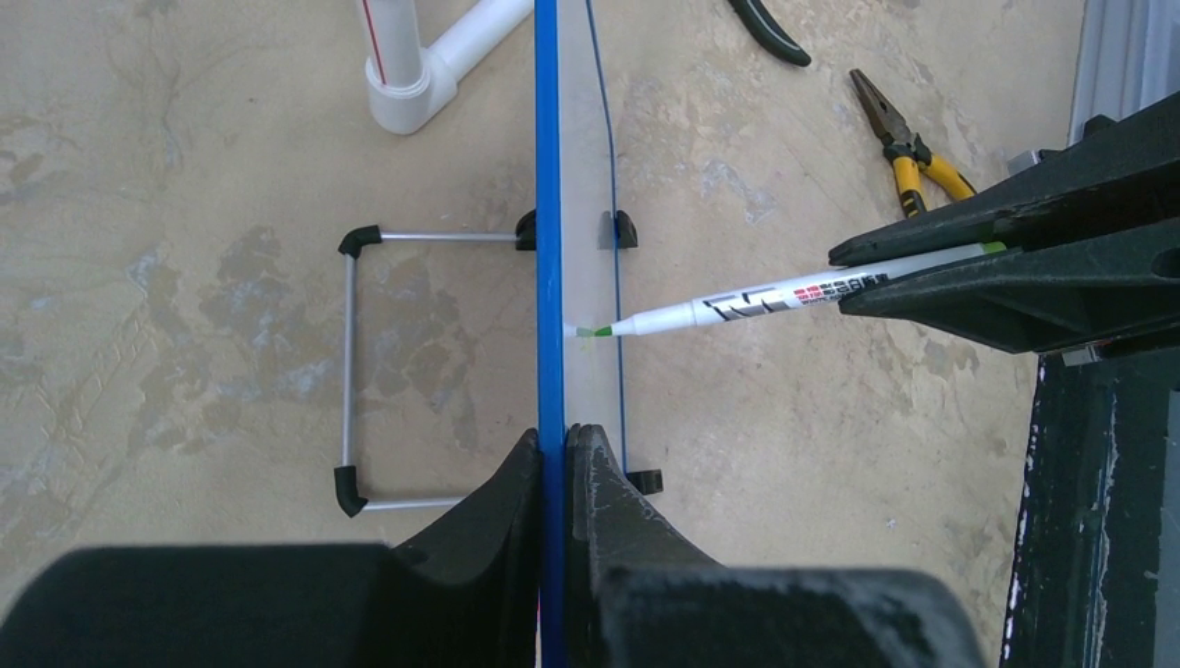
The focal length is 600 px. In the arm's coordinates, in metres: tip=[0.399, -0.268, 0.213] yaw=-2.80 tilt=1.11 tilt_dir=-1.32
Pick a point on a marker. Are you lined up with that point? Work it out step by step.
Marker: pixel (817, 288)
Spot straight below the gripper: (567, 437)
Gap right in the picture ~ 0.083 m
Gap up in the picture ~ 0.051 m
Picture right, in the arm's axes = (cos(yaw), sin(yaw)) = (cos(-2.80), sin(-2.80)) = (-0.942, -0.335)
Picture up, in the arm's axes = (-sin(yaw), cos(yaw)) = (0.335, -0.942)
Move = gap right * picture right + gap up * picture up = 0.083 * (-0.942, -0.335) + 0.051 * (0.335, -0.942) = (-0.061, -0.076) m
Target = tip + move = (0.399, -0.268) + (-0.061, -0.076) = (0.338, -0.344) m
Distance to move = sqrt((-0.061)**2 + (-0.076)**2) = 0.097 m
Lined up (within 0.02 m)? 0.097 >= 0.02, so no
